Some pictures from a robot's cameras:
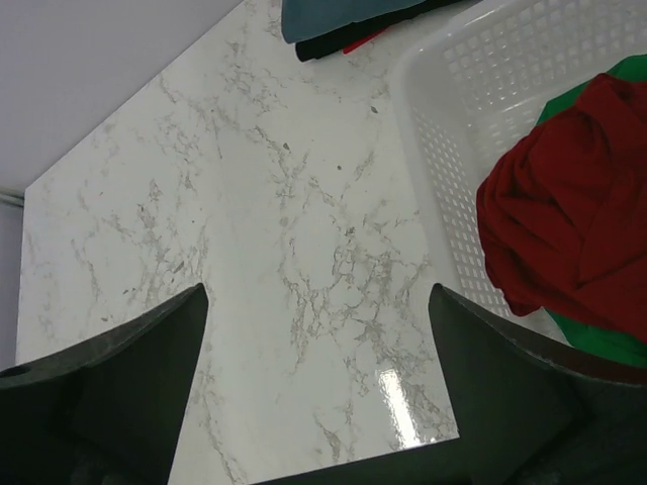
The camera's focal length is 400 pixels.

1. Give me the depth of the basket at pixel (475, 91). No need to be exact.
Roughly 39cm.
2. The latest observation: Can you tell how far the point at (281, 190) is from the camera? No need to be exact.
Roughly 52cm.
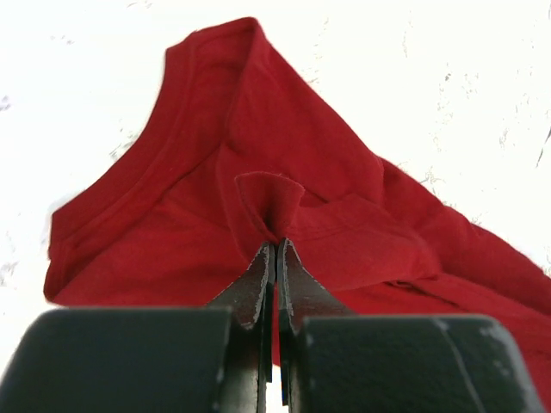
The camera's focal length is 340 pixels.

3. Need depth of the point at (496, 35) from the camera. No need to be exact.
Roughly 40cm.
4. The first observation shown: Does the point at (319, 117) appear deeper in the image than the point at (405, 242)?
Yes.
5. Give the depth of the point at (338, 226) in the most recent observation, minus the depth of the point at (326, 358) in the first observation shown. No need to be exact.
-14cm.
